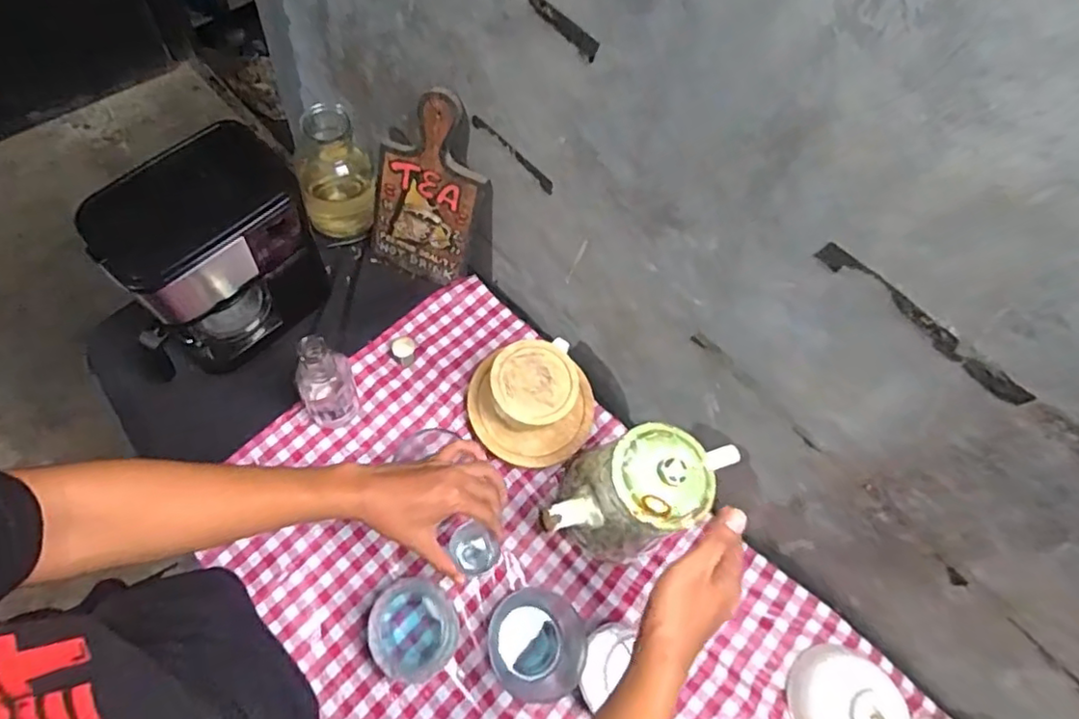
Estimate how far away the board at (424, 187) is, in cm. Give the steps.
Edge pixels: (437, 89), (436, 285)
True span ≈ 24.8 cm
Span in the image = √((437 - 436)² + (285 - 89)²) = 196 px
Focal length ≈ 610 px
Distance from the camera = focal length × true span / span in the image = 610 × 24.8 / 196 = 77.2 cm
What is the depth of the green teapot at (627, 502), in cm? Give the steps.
Edge pixels: (553, 535), (729, 444)
True span ≈ 20.6 cm
Span in the image = √((729 - 553)² + (535 - 444)²) = 198 px
Distance from the camera = focal length × true span / span in the image = 610 × 20.6 / 198 = 63.5 cm
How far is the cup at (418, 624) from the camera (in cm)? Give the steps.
Edge pixels: (412, 576), (412, 685)
True span ≈ 11.5 cm
Span in the image = 685 - 576 = 109 px
Distance from the camera = focal length × true span / span in the image = 610 × 11.5 / 109 = 64.4 cm
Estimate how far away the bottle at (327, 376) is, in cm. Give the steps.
Edge pixels: (311, 335), (338, 428)
True span ≈ 11.0 cm
Span in the image = √((338 - 311)² + (428 - 335)²) = 97 px
Distance from the camera = focal length × true span / span in the image = 610 × 11.0 / 97 = 69.2 cm
